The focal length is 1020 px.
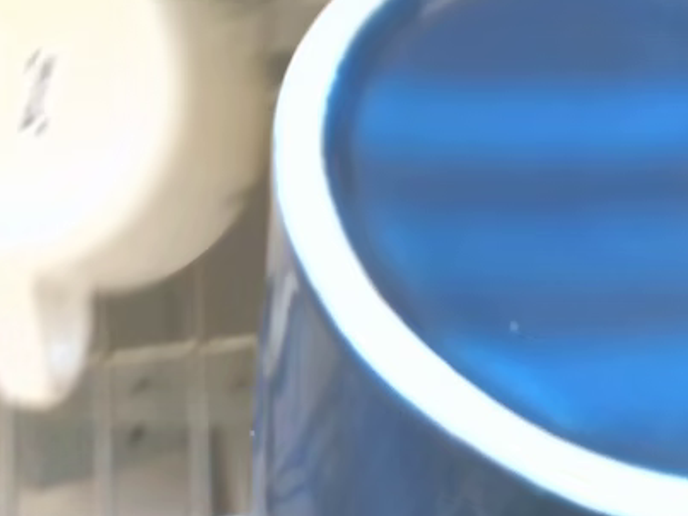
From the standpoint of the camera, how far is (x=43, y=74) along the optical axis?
0.867 feet

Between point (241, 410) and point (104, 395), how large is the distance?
52mm

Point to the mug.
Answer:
[523,339]

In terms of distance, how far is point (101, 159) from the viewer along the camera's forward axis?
262 mm

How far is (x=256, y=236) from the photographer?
364 mm

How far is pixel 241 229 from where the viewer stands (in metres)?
0.36

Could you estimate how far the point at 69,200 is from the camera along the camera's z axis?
0.26 m

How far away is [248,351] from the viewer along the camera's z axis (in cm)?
36.7

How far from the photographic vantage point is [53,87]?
263 millimetres

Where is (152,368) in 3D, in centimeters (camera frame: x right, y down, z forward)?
(-7.0, 4.0, 37.1)

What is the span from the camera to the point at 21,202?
26.5 cm

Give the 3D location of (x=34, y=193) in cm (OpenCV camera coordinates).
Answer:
(-8.0, -1.6, 26.5)
